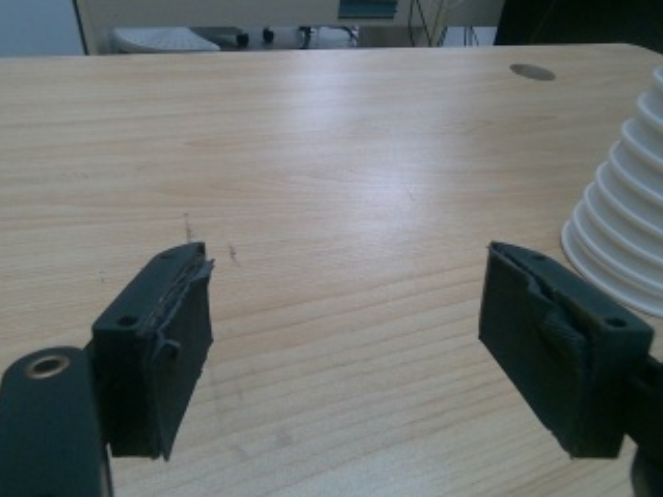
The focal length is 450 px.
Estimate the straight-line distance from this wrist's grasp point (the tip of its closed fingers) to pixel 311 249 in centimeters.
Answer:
12.8

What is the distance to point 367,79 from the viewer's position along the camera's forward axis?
0.435 meters

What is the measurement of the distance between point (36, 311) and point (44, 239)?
5.1cm

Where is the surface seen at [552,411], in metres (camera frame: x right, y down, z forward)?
(0.039, 0.029, 0.082)

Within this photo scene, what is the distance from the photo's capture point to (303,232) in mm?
251

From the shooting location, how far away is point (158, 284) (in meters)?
0.077

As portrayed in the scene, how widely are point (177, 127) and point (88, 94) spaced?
93 mm

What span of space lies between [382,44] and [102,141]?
1.818 metres

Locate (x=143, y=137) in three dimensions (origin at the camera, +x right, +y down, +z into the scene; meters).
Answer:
(-0.132, -0.078, 0.307)

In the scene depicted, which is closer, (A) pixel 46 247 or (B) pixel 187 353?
(B) pixel 187 353

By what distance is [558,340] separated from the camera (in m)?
0.078

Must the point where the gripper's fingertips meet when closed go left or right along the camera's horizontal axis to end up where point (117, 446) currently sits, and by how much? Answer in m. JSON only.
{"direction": "left", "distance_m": 0.035}

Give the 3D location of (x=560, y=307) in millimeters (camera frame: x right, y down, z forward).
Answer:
(40, 10, 81)

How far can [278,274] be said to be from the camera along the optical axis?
22.4cm

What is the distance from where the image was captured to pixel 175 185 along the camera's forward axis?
270 mm

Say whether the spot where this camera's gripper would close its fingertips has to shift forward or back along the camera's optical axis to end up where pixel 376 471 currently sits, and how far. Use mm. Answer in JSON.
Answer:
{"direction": "forward", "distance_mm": 44}

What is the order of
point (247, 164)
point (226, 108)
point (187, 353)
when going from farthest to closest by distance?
point (226, 108) > point (247, 164) > point (187, 353)

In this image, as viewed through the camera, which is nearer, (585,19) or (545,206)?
(545,206)

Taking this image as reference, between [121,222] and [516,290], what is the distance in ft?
0.693

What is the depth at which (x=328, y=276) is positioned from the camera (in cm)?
22.7

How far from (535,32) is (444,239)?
144.8 cm

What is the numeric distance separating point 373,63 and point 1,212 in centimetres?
37.3

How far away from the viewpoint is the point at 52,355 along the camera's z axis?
63 millimetres

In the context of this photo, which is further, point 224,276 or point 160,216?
point 160,216

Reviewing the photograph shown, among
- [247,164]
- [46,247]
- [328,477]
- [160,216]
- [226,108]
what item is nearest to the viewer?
[328,477]

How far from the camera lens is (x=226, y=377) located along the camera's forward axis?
17.7 centimetres

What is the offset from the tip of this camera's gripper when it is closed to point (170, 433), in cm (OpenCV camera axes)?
(-2.8, 2.4, -4.0)
